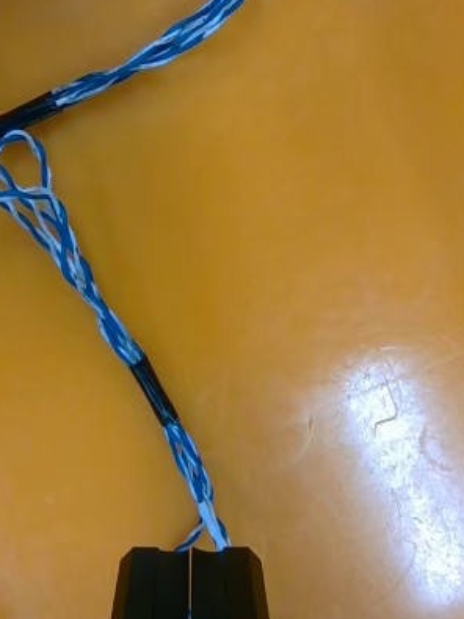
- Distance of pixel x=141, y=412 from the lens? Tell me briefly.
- 168 mm.
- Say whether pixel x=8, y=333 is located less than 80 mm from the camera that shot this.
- No.
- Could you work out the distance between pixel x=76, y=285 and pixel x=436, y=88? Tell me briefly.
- Roughly 103 mm.
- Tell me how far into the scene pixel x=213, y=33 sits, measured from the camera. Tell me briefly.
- Approximately 144 mm.
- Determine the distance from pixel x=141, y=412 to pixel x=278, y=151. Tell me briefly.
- Somewhere around 78 mm.
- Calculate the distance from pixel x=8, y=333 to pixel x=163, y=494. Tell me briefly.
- That's roughly 62 mm.
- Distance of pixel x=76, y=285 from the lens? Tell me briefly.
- Pixel x=76, y=285 sits about 157 mm away.
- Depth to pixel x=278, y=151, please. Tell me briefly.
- 153 mm from the camera.
